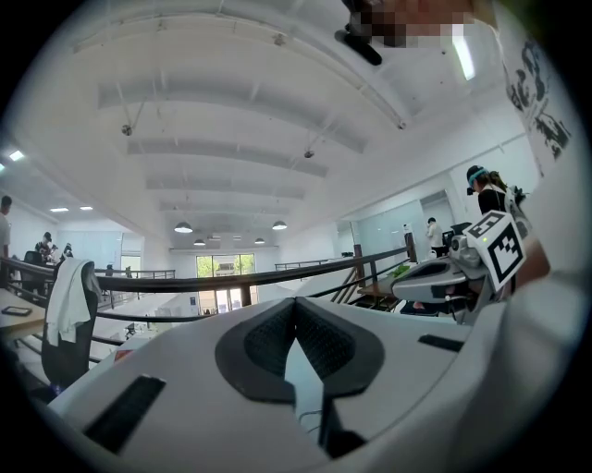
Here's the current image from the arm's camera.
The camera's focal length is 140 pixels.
**In terms of distance to the camera, which is greater: the spot at <240, 201> or the spot at <339, 147>?
A) the spot at <339, 147>
B) the spot at <240, 201>**
B)

**Does the gap between the lens and the spot at <387, 281> exceed 2 feet?
A) Yes
B) No**
A)

**Can you tell if the spot at <176, 217> is closer to the camera than the spot at <364, 201>?
A) No
B) Yes**
A)

**If I'm looking through this camera, how far away is the spot at <254, 193>?
A) 28.6 feet
B) 15.6 feet
C) 52.3 feet
D) 95.6 feet**
B)

**How far away does the spot at <195, 297> sit from the point where this was shot?
A) 22.6 feet
B) 16.1 feet**
B)

